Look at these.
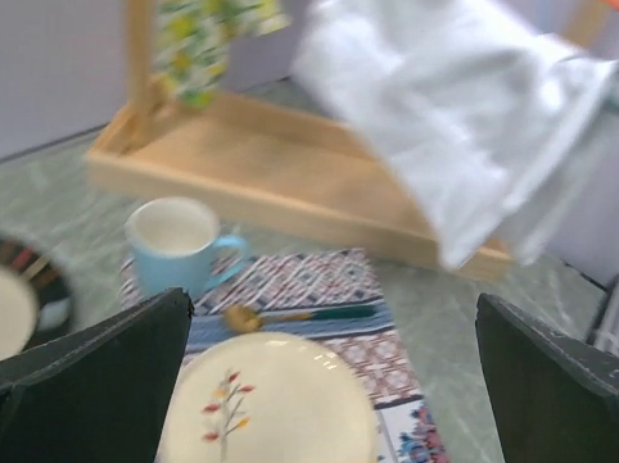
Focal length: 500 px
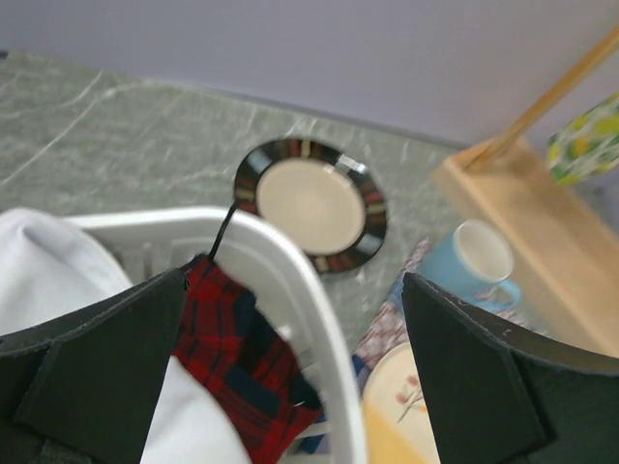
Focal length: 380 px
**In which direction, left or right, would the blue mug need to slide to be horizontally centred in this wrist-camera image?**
Left.

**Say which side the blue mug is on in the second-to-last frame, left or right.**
Left.

